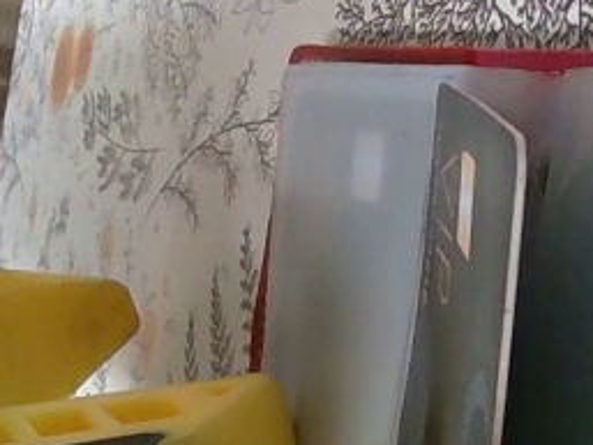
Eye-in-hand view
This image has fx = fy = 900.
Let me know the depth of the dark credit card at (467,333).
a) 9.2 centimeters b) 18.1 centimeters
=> a
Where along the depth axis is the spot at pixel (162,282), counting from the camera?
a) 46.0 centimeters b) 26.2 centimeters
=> b
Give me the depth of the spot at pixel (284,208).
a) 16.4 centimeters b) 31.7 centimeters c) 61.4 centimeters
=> a
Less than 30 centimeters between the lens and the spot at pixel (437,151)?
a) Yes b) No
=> a
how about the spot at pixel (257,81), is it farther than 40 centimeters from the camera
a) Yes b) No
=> b
